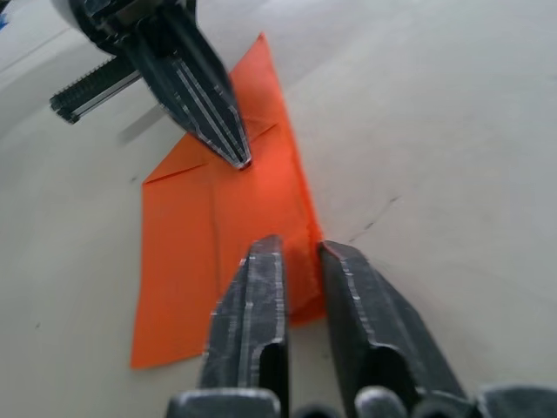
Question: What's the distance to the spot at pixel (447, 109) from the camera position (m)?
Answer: 0.12

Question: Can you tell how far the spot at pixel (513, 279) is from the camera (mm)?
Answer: 88

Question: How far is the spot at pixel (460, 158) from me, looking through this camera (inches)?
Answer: 4

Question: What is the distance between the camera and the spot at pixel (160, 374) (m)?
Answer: 0.11

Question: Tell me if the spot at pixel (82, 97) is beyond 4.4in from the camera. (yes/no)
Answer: Yes.

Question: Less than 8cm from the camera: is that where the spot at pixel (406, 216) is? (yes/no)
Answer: No.

